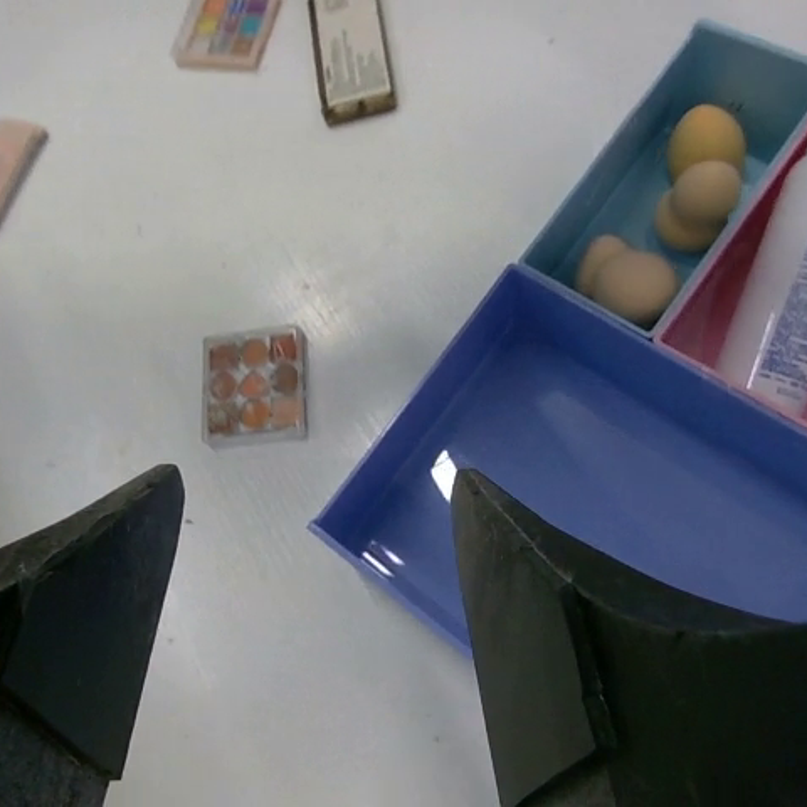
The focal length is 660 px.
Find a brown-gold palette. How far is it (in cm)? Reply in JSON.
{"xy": [350, 59], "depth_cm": 46.6}
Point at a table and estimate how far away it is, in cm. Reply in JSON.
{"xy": [241, 580], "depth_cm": 39.2}
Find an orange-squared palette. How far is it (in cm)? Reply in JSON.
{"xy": [253, 385], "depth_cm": 41.9}
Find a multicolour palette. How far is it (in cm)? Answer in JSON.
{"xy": [227, 31], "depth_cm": 51.0}
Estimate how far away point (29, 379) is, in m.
0.47
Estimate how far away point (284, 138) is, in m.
0.47
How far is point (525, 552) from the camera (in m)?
0.09
